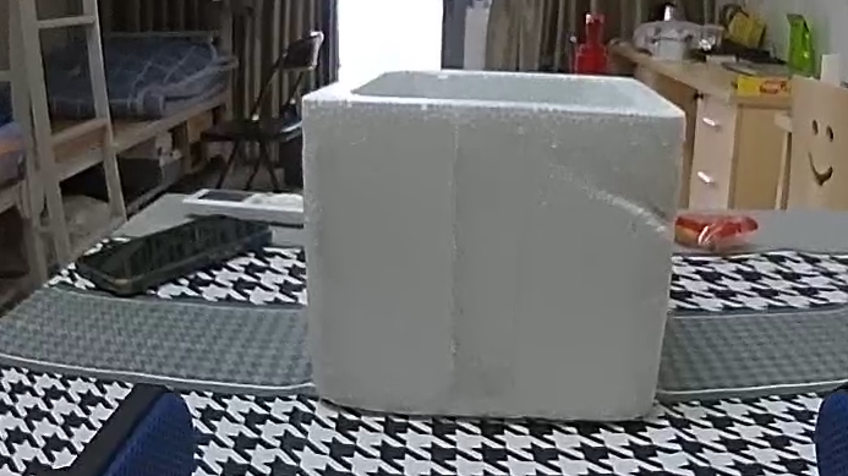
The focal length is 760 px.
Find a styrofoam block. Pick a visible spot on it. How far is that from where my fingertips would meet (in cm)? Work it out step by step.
Where the fingertips would meet: pixel (501, 365), depth ≈ 13.1 cm
Styrofoam block: pixel (486, 219), depth ≈ 34.5 cm
Ahead = object depth - fingertip depth = 34.5 - 13.1 = 21.4 cm
Right of the fingertips ≈ -0.7 cm
Down from the fingertips ≈ -1.2 cm
Total distance = √(ahead² + right² + down²) = √(21.4² + (-0.7)² + (-1.2)²) = 21.4 cm
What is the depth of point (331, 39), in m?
3.890
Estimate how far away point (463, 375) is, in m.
0.363
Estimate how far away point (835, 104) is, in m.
1.209
